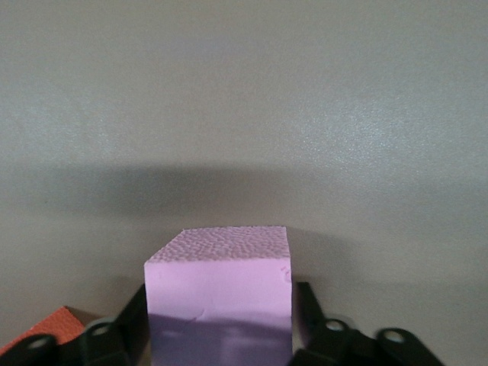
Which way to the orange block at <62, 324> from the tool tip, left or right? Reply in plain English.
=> left
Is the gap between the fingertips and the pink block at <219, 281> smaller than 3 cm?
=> No.
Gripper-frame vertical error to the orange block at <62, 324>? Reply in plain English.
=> I'd say 2.8 cm down.
